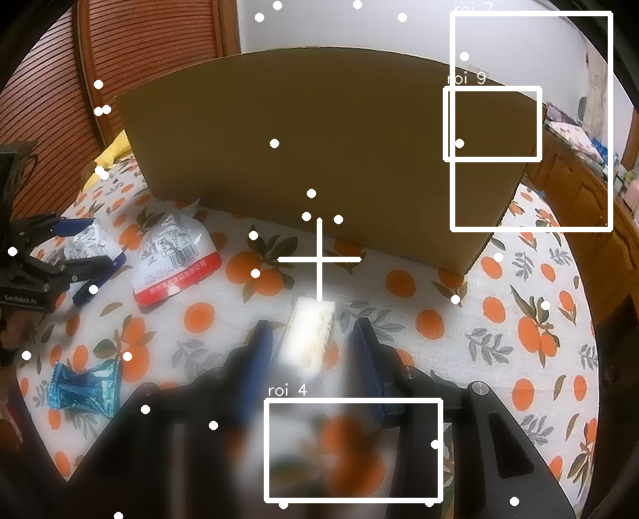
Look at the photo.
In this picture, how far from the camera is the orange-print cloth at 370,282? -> 14.6 centimetres
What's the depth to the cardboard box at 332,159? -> 12.1 centimetres
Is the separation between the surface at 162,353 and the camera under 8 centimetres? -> nope
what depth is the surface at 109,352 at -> 11.3 centimetres
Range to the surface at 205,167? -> 15.8 centimetres
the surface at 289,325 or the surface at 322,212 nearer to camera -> the surface at 289,325
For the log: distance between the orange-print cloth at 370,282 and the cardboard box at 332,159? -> 7.5 centimetres
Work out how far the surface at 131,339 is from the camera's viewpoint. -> 12.0 centimetres
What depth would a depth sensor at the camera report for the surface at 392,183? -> 11.8 centimetres
